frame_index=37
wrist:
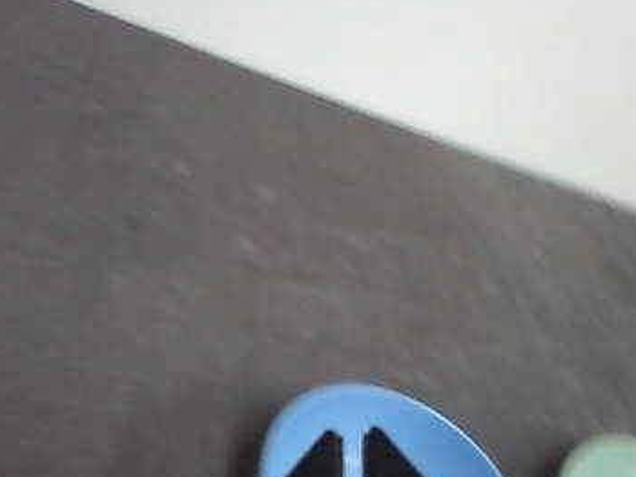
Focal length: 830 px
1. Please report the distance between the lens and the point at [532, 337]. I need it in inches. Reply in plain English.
In this image, the depth of the point at [532, 337] is roughly 24.5 inches.
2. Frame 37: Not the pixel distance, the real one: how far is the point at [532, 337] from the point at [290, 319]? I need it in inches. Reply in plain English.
Taking depth into account, the point at [532, 337] and the point at [290, 319] are 8.3 inches apart.
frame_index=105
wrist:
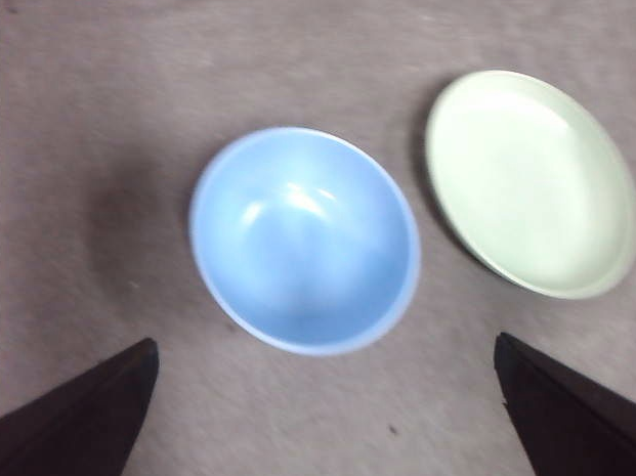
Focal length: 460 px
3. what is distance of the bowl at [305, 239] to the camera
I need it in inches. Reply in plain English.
From where the picture was taken, the bowl at [305, 239] is about 12.4 inches away.
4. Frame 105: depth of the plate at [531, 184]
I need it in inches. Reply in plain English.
The depth of the plate at [531, 184] is 15.8 inches.
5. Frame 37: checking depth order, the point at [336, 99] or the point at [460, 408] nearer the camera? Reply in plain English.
Of the point at [336, 99] and the point at [460, 408], nearest the camera position is the point at [460, 408].
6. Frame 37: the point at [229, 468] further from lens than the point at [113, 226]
no
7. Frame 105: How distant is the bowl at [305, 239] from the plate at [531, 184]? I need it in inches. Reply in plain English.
The plate at [531, 184] and the bowl at [305, 239] are 8.5 inches apart.
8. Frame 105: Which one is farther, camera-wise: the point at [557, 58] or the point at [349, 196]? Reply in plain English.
Comparing how far the point at [557, 58] and the point at [349, 196] are from the camera, the farther is the point at [557, 58].
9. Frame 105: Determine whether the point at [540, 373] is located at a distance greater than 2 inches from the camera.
yes
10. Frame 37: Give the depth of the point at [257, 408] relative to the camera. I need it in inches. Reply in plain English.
The photo places the point at [257, 408] at a depth of 17.7 inches.
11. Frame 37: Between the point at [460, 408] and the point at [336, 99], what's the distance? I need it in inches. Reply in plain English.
The 3D distance between the point at [460, 408] and the point at [336, 99] comes to 14.1 inches.
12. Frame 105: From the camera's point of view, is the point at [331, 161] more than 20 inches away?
no
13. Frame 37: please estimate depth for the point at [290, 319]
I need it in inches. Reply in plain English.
Measured from the camera, the point at [290, 319] is 20.3 inches away.
